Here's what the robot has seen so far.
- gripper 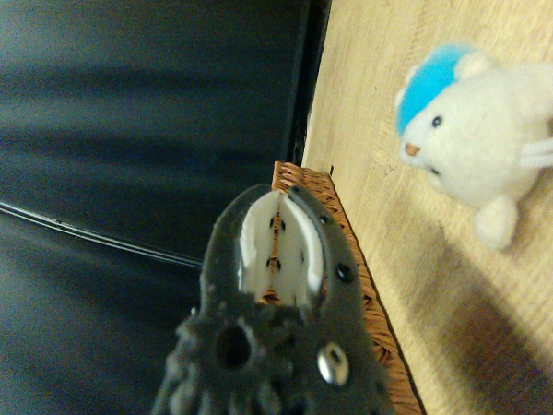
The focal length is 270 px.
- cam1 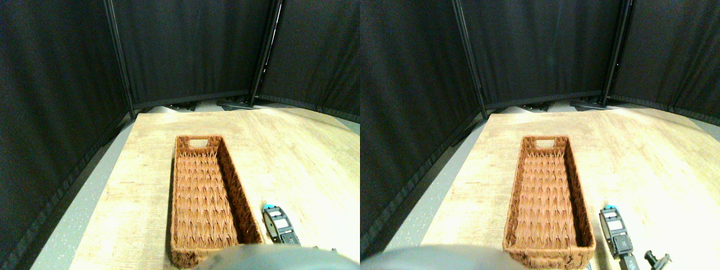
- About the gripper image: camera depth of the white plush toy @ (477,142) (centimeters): 6.5
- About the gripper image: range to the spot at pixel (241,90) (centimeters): 61.4
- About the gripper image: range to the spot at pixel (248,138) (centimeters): 65.7
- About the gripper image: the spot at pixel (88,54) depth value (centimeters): 56.9
